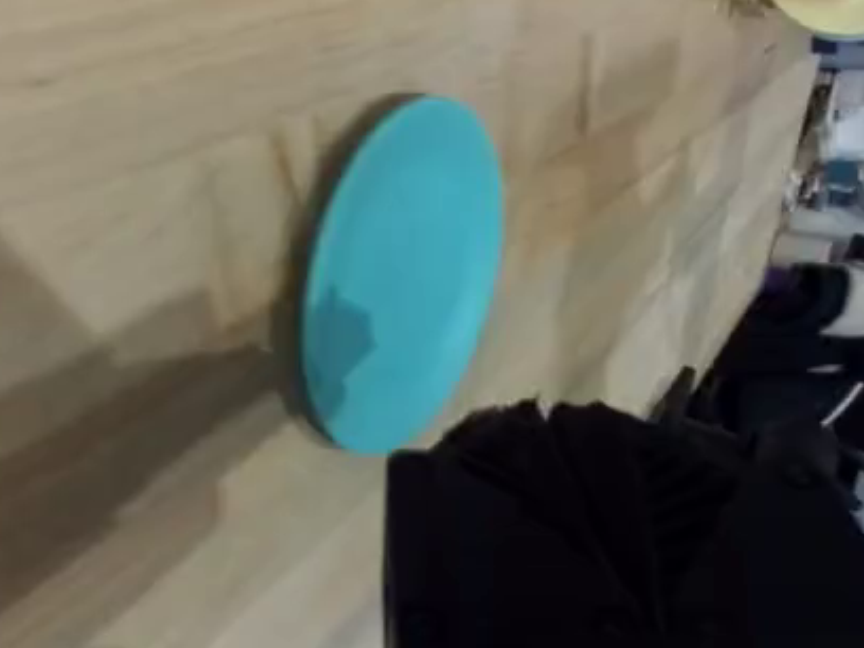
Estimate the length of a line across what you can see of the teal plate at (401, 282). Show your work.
Actual size ≈ 11.2 cm
Edges: (359, 452), (444, 100)
Size in pixels = √((444 - 359)² + (452 - 100)²) = 362 px
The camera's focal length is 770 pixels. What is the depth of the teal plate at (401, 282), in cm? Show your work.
Distance = focal length · actual size / size in pixels = 770 · 11.2 / 362 = 23.8 cm
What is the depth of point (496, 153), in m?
0.29
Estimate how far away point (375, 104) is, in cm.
21.7
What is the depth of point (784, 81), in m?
0.76
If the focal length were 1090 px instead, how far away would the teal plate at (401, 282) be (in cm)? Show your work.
Distance = focal length · actual size / size in pixels = 1090 · 11.2 / 362 = 33.7 cm
